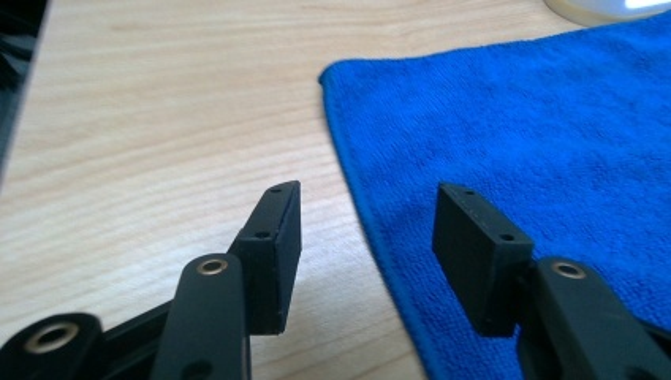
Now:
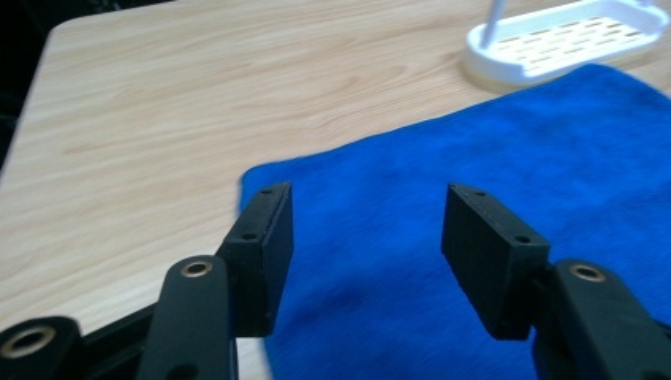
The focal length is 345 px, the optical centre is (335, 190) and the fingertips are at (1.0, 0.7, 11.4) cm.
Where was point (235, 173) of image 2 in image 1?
[312, 69]
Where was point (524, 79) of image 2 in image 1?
[622, 11]
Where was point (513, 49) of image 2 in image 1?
out of view
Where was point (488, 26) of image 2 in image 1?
out of view
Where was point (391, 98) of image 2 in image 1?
[474, 18]
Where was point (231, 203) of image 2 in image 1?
[313, 97]
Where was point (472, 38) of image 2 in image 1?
out of view
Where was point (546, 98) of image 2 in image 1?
[644, 34]
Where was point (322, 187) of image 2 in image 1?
[409, 93]
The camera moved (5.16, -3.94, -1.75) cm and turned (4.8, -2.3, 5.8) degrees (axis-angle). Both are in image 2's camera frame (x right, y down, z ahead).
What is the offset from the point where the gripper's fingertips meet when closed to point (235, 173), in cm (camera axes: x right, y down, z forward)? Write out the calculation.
Match in image 1: (312, 69)
Lens distortion: small
Corrected for the turn = (312, 69) rotated by (-4.8, 2.3, -5.8) degrees = (316, 103)
Shift in x = 316 − 235 = 81 px
Pixels from centre = 316 − 335 = -19 px
Depth = (focal length × move right − pixels from centre × move ahead) / shift = (345 × 5.16 − (-19) × (-1.75)) / 81 = (1780.2 − 33.25) / 81 = 1746.95 / 81 = 21.6 cm
Right of the camera = (x − centre x) × depth / focal length = (235 − 335) × 21.6 / 345 = -6.3 cm
Down from the camera = (y − centre y) × depth / focal length = (173 − 190) × 21.6 / 345 = -1.1 cm
Offset = (right, down, depth) − fingertips = (-6.3, -1.1, 21.6) − (1.0, 0.7, 11.4) = (-7.3, -1.8, 10.2) cm
Between the fingers? no
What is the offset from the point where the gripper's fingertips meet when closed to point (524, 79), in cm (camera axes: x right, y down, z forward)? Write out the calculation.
Match in image 1: (622, 11)
Lens distortion: small
Corrected for the turn = (622, 11) rotated by (-4.8, 2.3, -5.8) degrees = (615, 13)
Shift in x = 615 − 524 = 91 px
Pixels from centre = 615 − 335 = 280 px
Depth = (focal length × move right − pixels from centre × move ahead) / shift = (345 × 5.16 − 280 × (-1.75)) / 91 = (1780.2 − (-490)) / 91 = 2270.2 / 91 = 24.9 cm
Right of the camera ≈ 13.8 cm
Down from the camera ≈ -8.1 cm
Offset = (right, down, depth) − fingertips = (13.8, -8.1, 24.9) − (1.0, 0.7, 11.4) = (12.8, -8.8, 13.5) cm
Between the fingers? no
